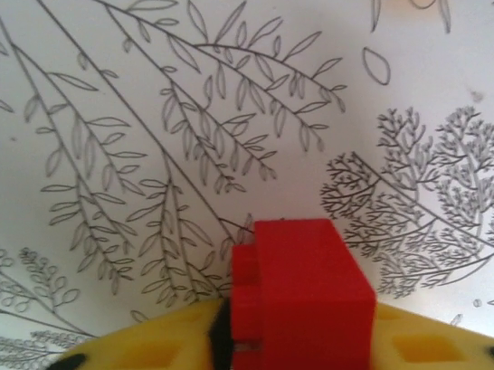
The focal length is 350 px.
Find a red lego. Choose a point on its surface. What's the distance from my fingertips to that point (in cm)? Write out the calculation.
Where the fingertips would meet: at (286, 313), depth: about 9.4 cm
Red lego: at (304, 298), depth: about 6.1 cm
Forward = object depth - fingertip depth = 6.1 - 9.4 = -3.3 cm
Right of the fingertips: about 0.2 cm
Down from the fingertips: about -1.5 cm
Distance = sqrt(forward^2 + right^2 + down^2) = sqrt((-3.3)^2 + 0.2^2 + (-1.5)^2) = 3.6 cm
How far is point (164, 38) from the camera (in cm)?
7.0
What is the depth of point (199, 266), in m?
0.087
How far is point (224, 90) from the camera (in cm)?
7.5
